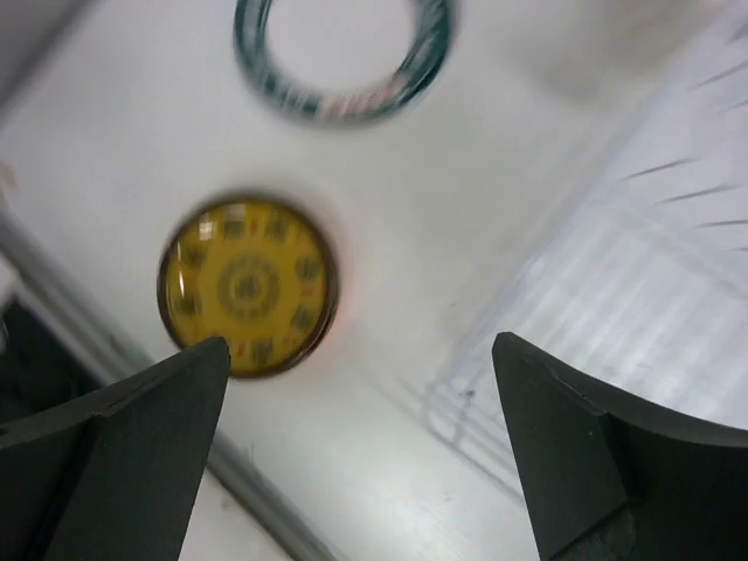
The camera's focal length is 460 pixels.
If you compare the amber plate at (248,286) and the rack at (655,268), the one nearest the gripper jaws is the amber plate.
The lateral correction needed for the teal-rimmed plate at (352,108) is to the left.
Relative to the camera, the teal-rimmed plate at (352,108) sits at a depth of 0.387 m.
